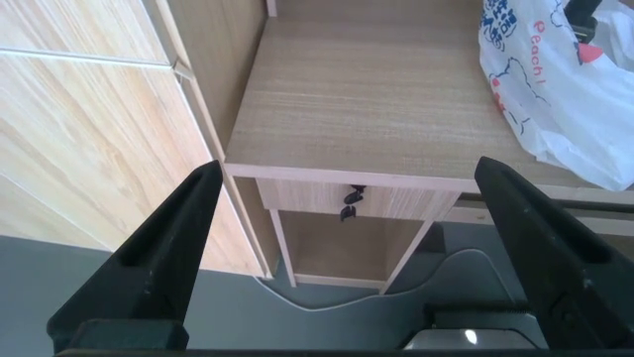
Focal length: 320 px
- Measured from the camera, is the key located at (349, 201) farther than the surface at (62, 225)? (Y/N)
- N
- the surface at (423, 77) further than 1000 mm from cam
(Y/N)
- N
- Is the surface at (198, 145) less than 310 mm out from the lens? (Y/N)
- N
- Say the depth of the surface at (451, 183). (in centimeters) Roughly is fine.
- Around 38 cm
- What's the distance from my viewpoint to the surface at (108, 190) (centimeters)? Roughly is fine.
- Around 58 cm
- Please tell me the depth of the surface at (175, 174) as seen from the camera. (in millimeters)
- Around 495 mm
